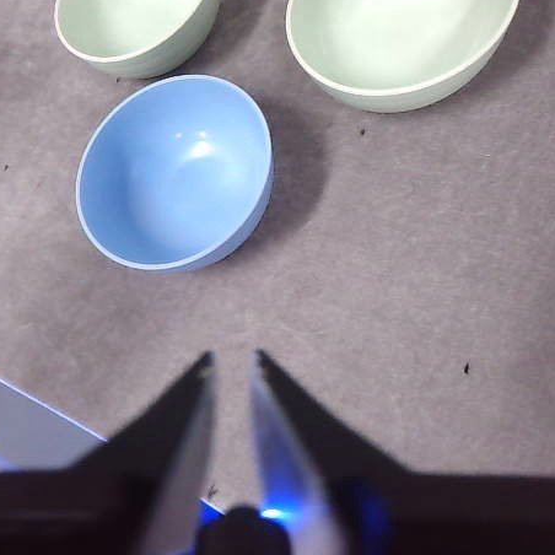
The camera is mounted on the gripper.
How far must the jaws travel forward to reach the level of the blue bowl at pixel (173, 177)? 28.8 cm
How far to the side of the end effector does the blue bowl lie? left by 4.4 cm
